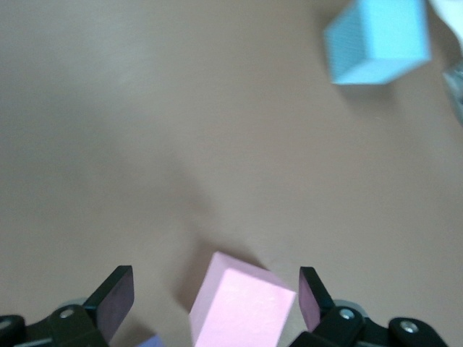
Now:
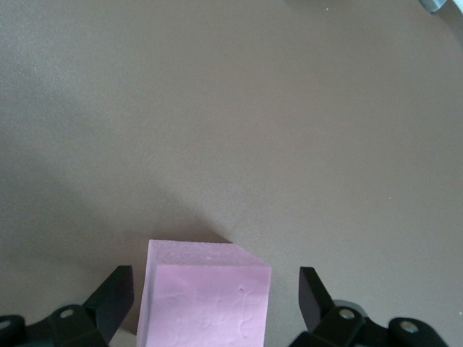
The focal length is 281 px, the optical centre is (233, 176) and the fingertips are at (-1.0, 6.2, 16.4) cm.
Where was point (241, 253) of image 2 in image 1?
[275, 278]
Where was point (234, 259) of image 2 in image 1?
[272, 281]
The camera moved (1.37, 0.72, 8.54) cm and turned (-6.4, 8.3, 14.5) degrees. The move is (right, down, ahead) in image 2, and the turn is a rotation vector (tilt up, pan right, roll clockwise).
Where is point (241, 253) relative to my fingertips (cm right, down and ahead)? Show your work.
Same point in image 1: (275, 278)
Lens distortion: small
Without the rotation = (275, 278) rotated by (6.4, -8.3, -14.5) degrees = (253, 235)
Parallax in y = 235 − 253 = -18 px
Pixels from centre = 235 − 176 = 59 px
Depth = (focal length × move down − pixels from centre × move ahead) / parallax = (281 × 0.72 − 59 × 8.54) / (-18) = (202.32 − 503.86) / (-18) = -301.54 / (-18) = 16.8 cm
Right of the camera = (x − centre x) × depth / focal length = (241 − 233) × 16.8 / 281 = 0.5 cm
Down from the camera = (y − centre y) × depth / focal length = (253 − 176) × 16.8 / 281 = 4.6 cm
Offset = (right, down, depth) − fingertips = (0.5, 4.6, 16.8) − (-1.0, 6.2, 16.4) = (1.5, -1.6, 0.4) cm
Between the fingers? maybe
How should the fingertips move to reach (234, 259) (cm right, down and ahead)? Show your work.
Same point in image 1: (272, 281)
Lens distortion: small
Without the rotation = (272, 281) rotated by (6.4, -8.3, -14.5) degrees = (251, 238)
Parallax in y = 238 − 259 = -21 px
Pixels from centre = 238 − 176 = 62 px
Depth = (focal length × move down − pixels from centre × move ahead) / parallax = (281 × 0.72 − 62 × 8.54) / (-21) = (202.32 − 529.48) / (-21) = -327.16 / (-21) = 15.6 cm
Right of the camera = (x − centre x) × depth / focal length = (234 − 233) × 15.6 / 281 = 0.1 cm
Down from the camera = (y − centre y) × depth / focal length = (259 − 176) × 15.6 / 281 = 4.6 cm
Offset = (right, down, depth) − fingertips = (0.1, 4.6, 15.6) − (-1.0, 6.2, 16.4) = (1.1, -1.6, -0.8) cm
Between the fingers? maybe
